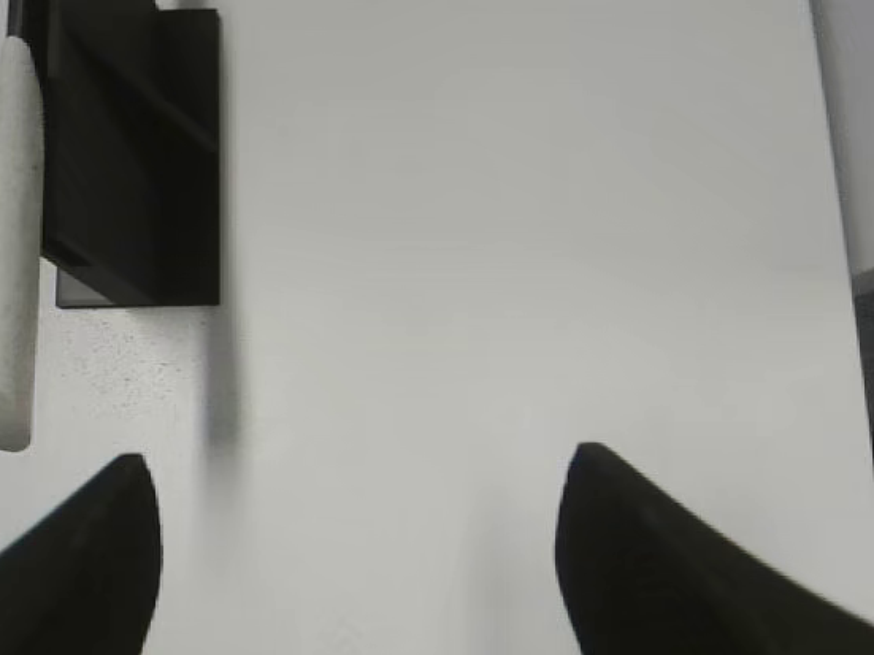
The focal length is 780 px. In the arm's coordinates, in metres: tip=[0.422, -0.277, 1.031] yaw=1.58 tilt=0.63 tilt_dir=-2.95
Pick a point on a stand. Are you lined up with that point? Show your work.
Stand: pixel (137, 159)
Going straight down, the gripper lands at: (422, 505)
Offset right in the image: about -0.123 m
Offset up in the image: about 0.154 m
Image right, in the arm's axes = (cos(yaw), sin(yaw)) = (cos(1.58), sin(1.58)) = (-0.009, 1.000)
Image up, in the arm's axes = (-sin(yaw), cos(yaw)) = (-1.000, -0.009)
Move = offset right * image right + offset up * image up = -0.123 * (-0.009, 1.000) + 0.154 * (-1.000, -0.009) = (-0.153, -0.124) m
New position = tip + move = (0.422, -0.277) + (-0.153, -0.124) = (0.269, -0.401) m
Distance to move = sqrt((-0.153)^2 + (-0.124)^2) = 0.197 m
Lined up (within 0.02 m)? 0.197 >= 0.02, so no
